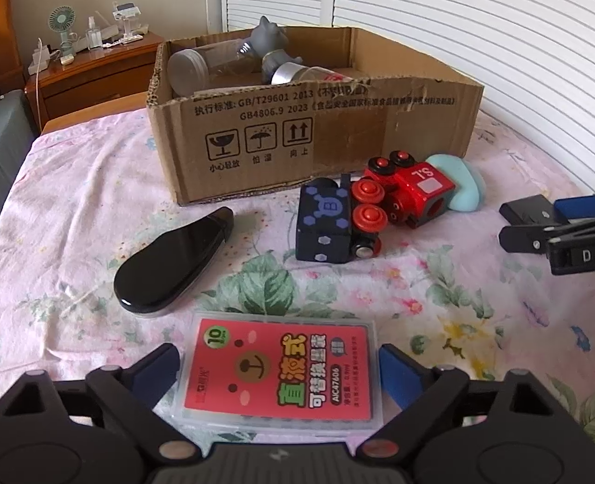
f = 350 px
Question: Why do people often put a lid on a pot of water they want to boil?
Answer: The lid traps heat, so the water boils sooner.

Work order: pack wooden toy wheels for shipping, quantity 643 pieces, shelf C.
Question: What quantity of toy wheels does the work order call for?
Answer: 643 pieces

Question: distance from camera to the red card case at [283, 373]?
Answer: 126 mm

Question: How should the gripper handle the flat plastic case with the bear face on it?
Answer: Hold it gently by its two short sides so the clear plastic doesn't crack.

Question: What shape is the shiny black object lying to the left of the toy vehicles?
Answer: It is a long teardrop shape, rounded at one end and narrowing at the other.

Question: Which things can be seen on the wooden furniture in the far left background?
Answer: A small green fan, a bottle and some white items.

